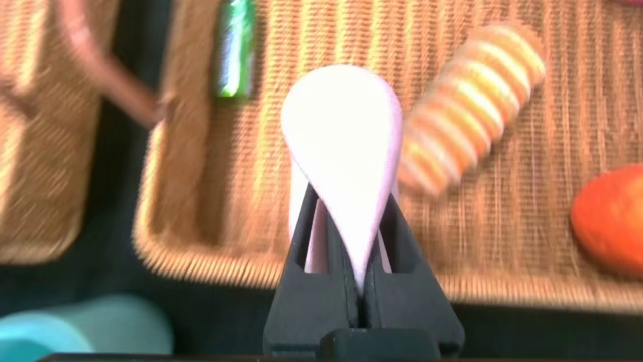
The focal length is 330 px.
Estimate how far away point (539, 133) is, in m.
0.267
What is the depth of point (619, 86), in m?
0.274
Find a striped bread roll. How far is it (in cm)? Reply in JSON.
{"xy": [472, 111], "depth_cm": 22.6}
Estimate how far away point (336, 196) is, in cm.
9.2
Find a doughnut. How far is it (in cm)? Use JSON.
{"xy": [342, 141], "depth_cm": 9.6}
